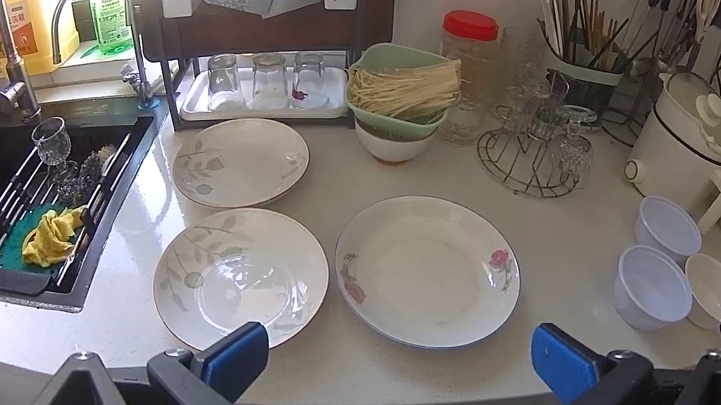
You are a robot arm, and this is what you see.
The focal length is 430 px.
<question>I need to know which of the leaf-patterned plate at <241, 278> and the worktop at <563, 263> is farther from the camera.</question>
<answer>the worktop</answer>
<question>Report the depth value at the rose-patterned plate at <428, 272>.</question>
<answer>48.2 centimeters</answer>
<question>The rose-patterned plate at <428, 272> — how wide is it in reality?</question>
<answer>20.3 centimeters</answer>
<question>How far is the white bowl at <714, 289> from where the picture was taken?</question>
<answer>51.7 centimeters</answer>
